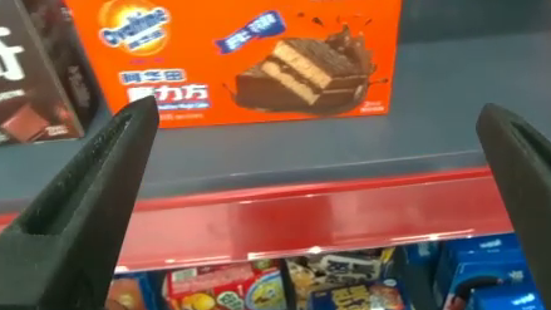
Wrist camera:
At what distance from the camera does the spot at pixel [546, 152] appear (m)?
0.100 m

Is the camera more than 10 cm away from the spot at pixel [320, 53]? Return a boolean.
true

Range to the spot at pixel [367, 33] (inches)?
8.7 in

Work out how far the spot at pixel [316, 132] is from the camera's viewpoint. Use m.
0.252 m

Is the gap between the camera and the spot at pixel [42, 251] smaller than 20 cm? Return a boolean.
true

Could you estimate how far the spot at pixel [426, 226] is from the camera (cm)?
23.3 cm

